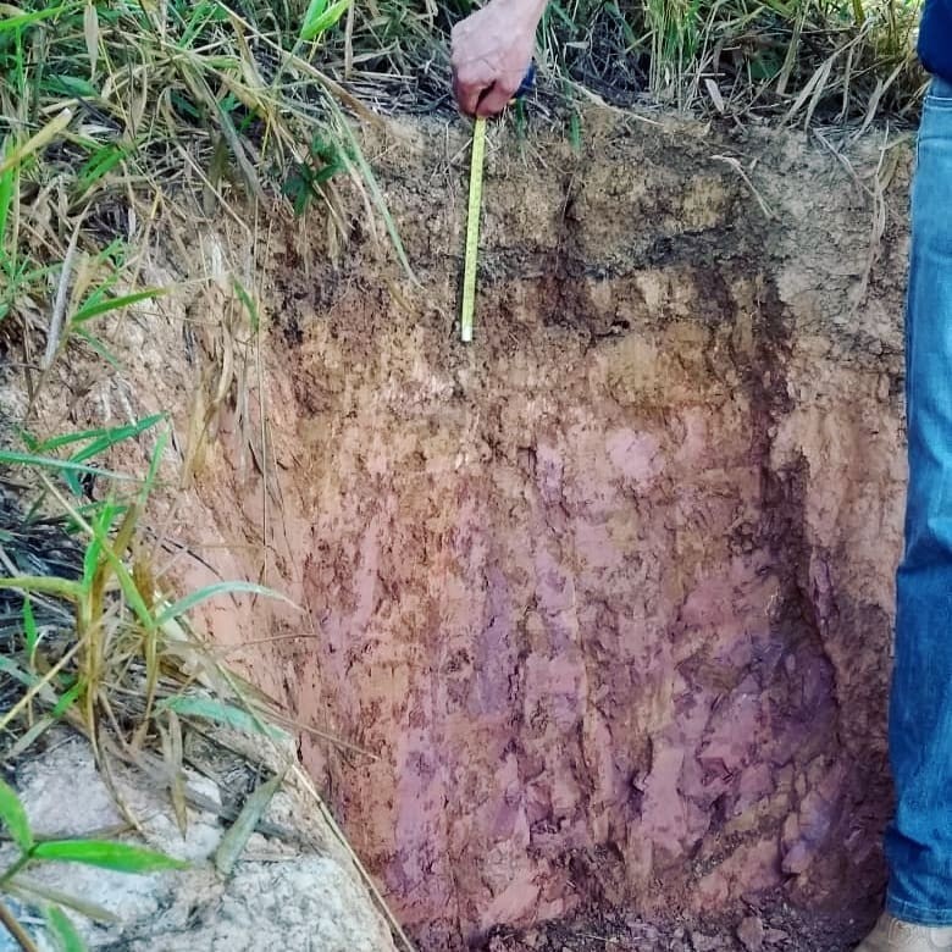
### What's the distance from my viewpoint to the measuring tape seen at [474, 215]?
Approx. 1.90 m

### Find the depth of the surface at [134, 693].
Approx. 1.31 m

### Checking: how far is the green grass blade seen at [106, 856] from my camera right now?
Approx. 1.14 m

